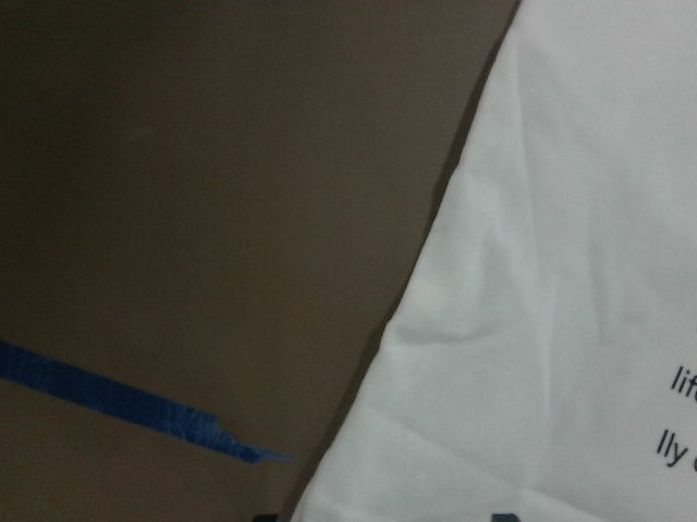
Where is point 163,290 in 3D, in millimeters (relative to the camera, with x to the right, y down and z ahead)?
(-56, 8, 153)

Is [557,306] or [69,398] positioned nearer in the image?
[69,398]

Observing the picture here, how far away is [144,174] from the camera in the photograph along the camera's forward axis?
0.502ft

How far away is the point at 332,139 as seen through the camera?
16.2cm

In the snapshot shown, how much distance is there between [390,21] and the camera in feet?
0.55

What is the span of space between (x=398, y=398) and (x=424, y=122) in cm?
9.1

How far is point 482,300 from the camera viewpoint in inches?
6.64

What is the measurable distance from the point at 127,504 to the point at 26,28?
0.472ft

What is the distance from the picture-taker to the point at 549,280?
0.17 meters

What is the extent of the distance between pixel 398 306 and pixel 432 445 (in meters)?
0.05

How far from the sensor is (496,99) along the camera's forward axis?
6.72 inches

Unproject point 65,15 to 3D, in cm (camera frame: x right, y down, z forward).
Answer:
(-8.4, -7.4, 15.0)

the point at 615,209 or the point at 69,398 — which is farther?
the point at 615,209

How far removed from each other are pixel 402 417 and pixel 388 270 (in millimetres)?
48

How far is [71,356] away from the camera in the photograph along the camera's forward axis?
149 millimetres

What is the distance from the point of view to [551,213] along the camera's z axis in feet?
0.57

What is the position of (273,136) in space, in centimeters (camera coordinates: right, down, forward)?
(-2.4, -4.0, 15.9)

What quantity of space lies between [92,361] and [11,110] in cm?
7.7

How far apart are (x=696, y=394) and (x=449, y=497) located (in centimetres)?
9.8

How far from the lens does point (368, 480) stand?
0.16m
